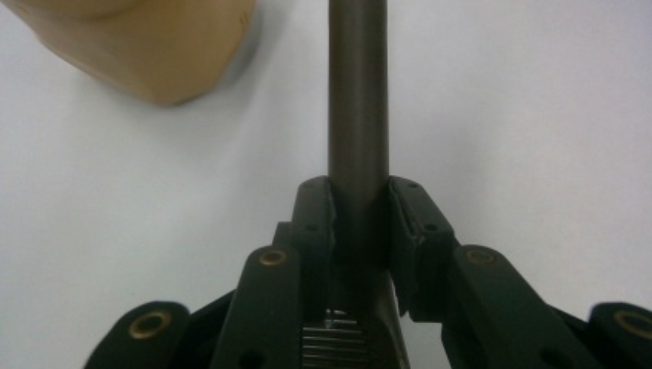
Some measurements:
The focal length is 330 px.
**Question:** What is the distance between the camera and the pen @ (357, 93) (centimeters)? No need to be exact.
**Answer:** It's 8 cm away.

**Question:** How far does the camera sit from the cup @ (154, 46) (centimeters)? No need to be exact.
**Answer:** Somewhere near 10 cm.

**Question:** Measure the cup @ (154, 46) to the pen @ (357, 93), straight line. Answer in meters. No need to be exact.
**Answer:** approx 0.07 m

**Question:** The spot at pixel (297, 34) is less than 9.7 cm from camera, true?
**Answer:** No.

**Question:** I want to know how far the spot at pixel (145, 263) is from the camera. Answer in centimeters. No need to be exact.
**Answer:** The spot at pixel (145, 263) sits about 13 cm away.

